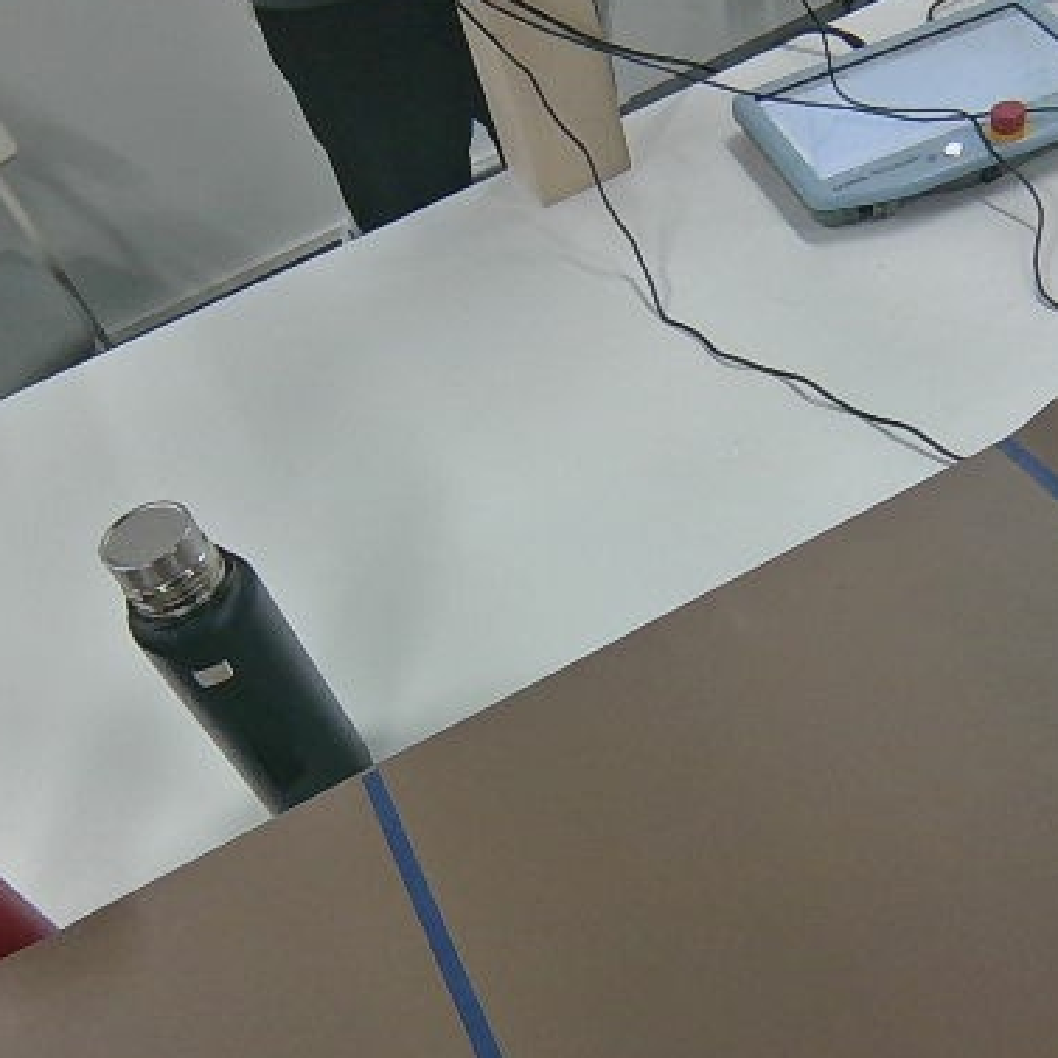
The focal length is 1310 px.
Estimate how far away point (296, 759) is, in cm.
73.1
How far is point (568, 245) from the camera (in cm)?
115.7
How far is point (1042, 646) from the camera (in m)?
0.650
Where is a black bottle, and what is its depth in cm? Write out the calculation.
Position in the image: (209, 621)
Opposite edges: (174, 689), (281, 617)
Size in pixels = √((281 − 174)² + (689 − 617)²) = 129 px
Physical size ≈ 6.5 cm
Distance = focal length × physical size ÷ size in pixels = 1310 × 6.5 ÷ 129 = 66.0 cm
